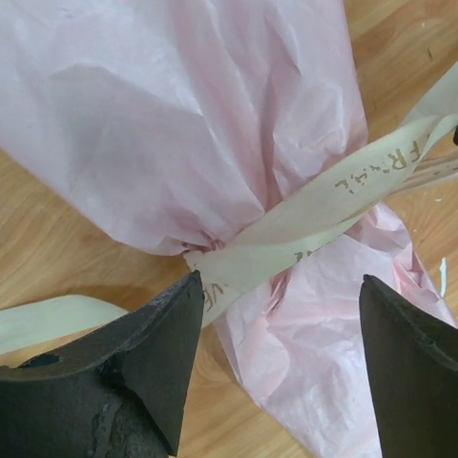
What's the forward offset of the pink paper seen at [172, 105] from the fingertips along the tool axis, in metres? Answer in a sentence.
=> That'd be 0.055 meters.
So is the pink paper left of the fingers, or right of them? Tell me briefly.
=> Left, no doubt.
